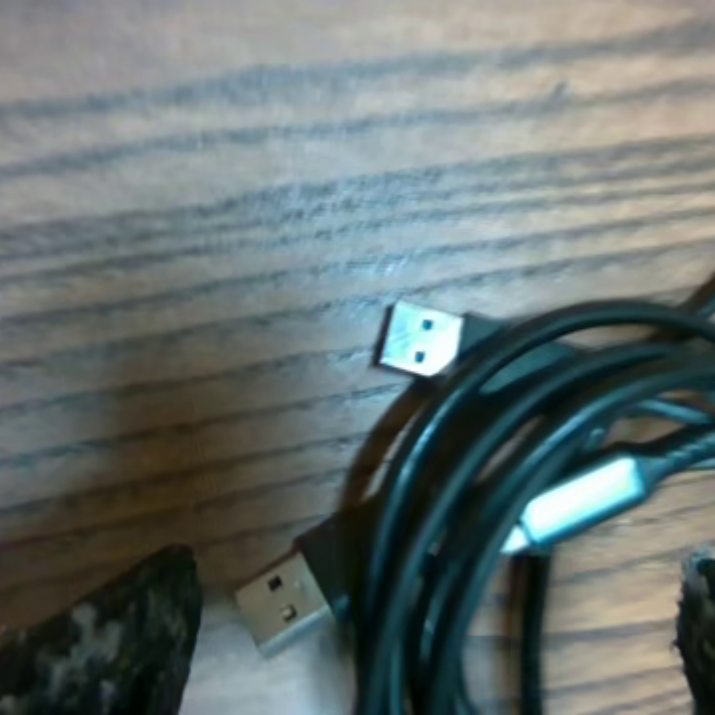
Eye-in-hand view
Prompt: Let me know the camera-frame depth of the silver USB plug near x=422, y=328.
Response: It's 11.7 centimeters away.

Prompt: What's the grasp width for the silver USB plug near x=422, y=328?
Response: 1.3 centimeters, roughly.

